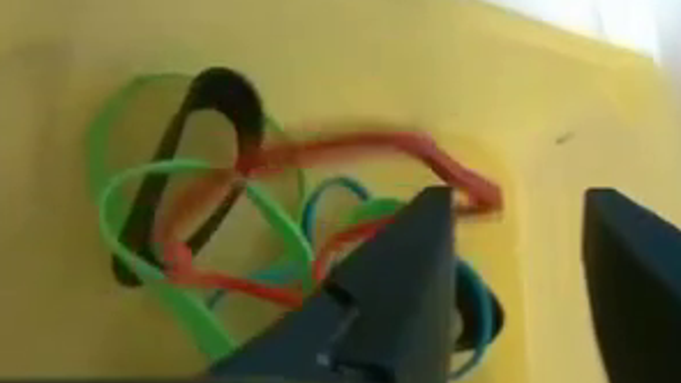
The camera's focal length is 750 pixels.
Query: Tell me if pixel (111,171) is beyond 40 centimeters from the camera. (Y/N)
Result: N
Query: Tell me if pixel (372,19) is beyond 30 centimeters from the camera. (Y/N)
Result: N
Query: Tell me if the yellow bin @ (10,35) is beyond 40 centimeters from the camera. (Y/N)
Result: N
